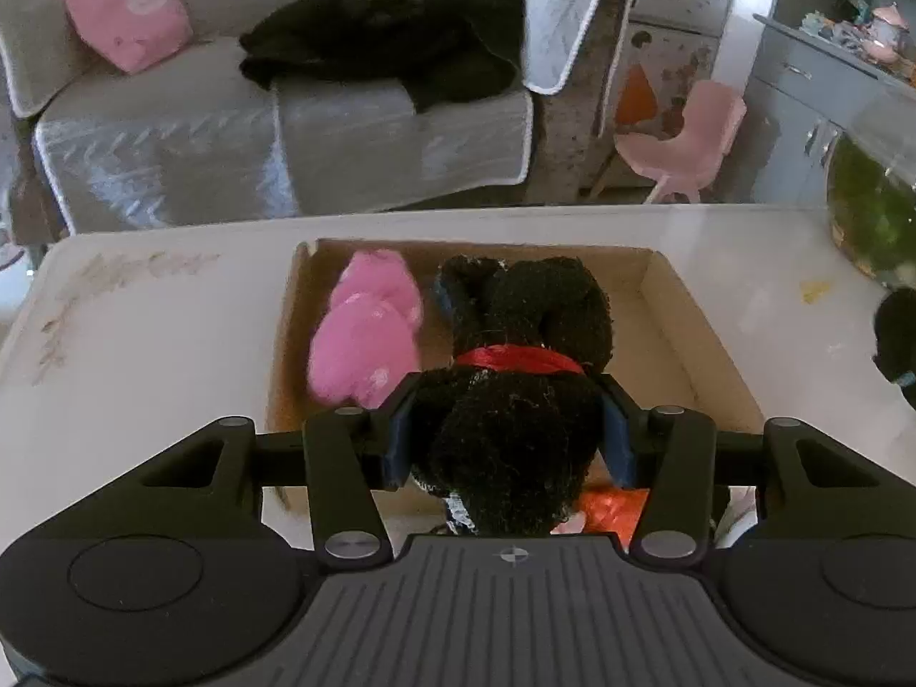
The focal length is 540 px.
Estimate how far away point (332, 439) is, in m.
0.09
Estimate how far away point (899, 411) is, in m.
0.44
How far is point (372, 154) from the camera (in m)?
1.14
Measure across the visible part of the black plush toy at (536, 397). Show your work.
True size ≈ 4.4 cm
Endpoints: (419, 383), (601, 406)
Apparent size = sqrt((601 - 419)^2 + (406 - 383)^2) = 183 px
